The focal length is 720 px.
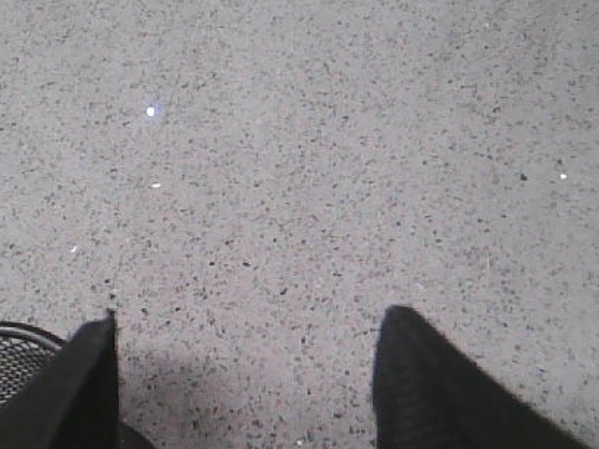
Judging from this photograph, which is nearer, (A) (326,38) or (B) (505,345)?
(B) (505,345)

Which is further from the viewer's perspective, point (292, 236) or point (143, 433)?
point (292, 236)

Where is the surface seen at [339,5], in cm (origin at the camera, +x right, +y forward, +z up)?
(2.4, 41.2, 12.7)

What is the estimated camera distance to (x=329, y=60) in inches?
15.36

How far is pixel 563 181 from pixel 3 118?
29.0 centimetres

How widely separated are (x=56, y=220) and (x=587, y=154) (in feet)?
0.84

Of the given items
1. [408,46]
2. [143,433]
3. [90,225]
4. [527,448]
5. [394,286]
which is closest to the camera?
[527,448]

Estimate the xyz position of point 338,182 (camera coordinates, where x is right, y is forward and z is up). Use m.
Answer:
(0.019, 0.350, 0.020)

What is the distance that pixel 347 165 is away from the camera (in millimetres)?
354

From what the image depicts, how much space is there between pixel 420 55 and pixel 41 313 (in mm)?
234

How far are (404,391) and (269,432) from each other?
20.1 cm

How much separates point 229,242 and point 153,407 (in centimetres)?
8.1

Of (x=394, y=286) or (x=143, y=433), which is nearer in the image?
(x=143, y=433)

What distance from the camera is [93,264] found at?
1.098 feet

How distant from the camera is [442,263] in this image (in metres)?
0.32

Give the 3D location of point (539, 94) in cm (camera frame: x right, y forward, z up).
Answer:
(12.0, 36.8, 6.6)

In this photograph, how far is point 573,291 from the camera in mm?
314

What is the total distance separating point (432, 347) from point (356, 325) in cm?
21.4

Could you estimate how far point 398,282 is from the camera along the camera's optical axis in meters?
0.32

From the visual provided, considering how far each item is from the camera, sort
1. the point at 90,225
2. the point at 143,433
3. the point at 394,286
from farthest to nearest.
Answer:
1. the point at 90,225
2. the point at 394,286
3. the point at 143,433

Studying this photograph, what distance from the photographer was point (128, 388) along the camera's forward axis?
0.30 metres

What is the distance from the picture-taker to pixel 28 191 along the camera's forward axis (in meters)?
0.36

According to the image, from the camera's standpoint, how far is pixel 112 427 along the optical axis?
105 mm
